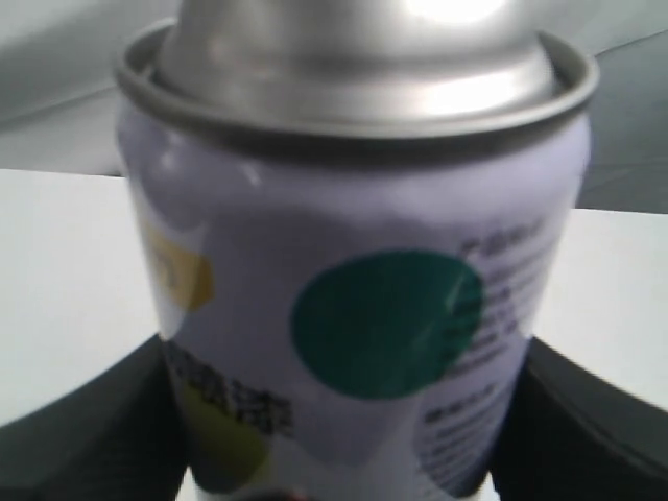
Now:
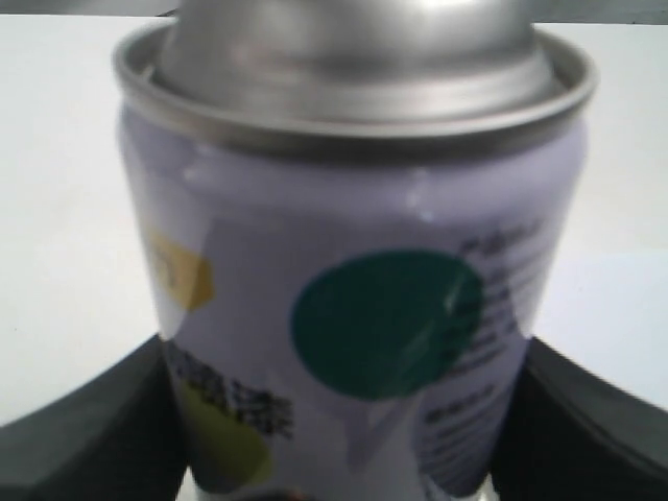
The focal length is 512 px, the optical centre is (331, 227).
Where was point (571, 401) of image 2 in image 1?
on the gripper
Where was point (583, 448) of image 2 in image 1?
on the gripper
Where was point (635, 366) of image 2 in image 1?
out of view
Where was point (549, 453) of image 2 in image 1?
on the gripper
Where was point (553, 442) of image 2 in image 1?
on the gripper
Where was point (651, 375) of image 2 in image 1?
out of view
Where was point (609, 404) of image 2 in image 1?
on the gripper
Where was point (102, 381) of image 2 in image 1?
on the gripper
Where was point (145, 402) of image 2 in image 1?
on the gripper
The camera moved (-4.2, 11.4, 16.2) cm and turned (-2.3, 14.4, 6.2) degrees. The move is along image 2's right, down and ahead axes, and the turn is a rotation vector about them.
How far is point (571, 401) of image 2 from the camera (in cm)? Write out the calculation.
Same point in image 1: it moves with the camera, so can't triangulate
Estimated depth: about 7.5 cm
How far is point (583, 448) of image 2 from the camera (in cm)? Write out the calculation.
Same point in image 1: it moves with the camera, so can't triangulate
Estimated depth: about 7.1 cm
